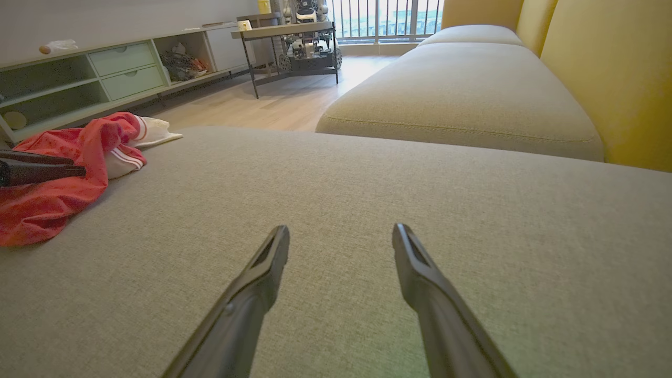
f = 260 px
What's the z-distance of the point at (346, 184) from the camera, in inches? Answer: 9.9 inches or so.
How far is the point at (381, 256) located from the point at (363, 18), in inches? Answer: I'd say 133.3 inches.
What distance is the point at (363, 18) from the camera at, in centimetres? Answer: It's roughly 292.4 centimetres from the lens.
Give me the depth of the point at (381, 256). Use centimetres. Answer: 17.2 centimetres or so.
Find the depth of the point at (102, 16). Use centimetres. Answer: Maybe 161.4 centimetres.
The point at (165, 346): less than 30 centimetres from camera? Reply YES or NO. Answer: YES.
